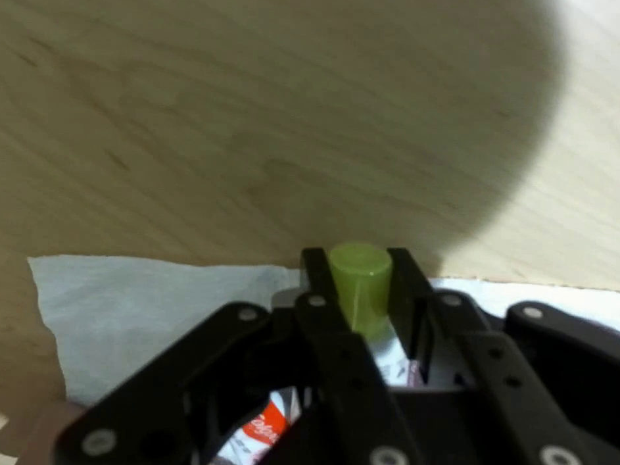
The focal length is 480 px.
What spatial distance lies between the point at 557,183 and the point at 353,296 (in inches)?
3.14

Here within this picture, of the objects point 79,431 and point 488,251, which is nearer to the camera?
point 79,431

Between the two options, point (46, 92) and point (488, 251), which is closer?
point (46, 92)

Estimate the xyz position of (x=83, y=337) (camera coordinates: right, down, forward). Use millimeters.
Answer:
(-97, 45, 199)

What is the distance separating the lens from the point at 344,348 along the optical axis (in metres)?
0.10

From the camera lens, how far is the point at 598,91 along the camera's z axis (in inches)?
6.09

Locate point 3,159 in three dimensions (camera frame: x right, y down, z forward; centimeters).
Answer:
(-10.8, -2.6, 16.3)

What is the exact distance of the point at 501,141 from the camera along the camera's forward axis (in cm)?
16.2

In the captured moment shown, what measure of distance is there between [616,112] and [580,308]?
0.08m

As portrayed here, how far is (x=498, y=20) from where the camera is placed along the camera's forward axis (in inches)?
5.70

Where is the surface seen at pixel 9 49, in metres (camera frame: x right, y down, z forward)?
(-0.095, -0.058, 0.146)

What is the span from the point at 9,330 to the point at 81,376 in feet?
0.12

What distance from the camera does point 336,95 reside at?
0.505 feet

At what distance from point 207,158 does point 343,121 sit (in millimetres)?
47

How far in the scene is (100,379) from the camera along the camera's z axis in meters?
0.21

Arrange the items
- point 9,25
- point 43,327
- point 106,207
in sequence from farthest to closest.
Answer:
point 43,327, point 106,207, point 9,25

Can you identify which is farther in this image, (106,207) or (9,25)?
(106,207)

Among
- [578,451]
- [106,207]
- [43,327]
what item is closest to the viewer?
[578,451]

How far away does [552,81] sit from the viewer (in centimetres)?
15.3

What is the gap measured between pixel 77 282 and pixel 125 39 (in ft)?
0.32

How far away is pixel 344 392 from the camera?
0.285 ft

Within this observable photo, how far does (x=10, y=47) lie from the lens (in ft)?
0.48

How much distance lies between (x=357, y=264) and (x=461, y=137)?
0.05 m
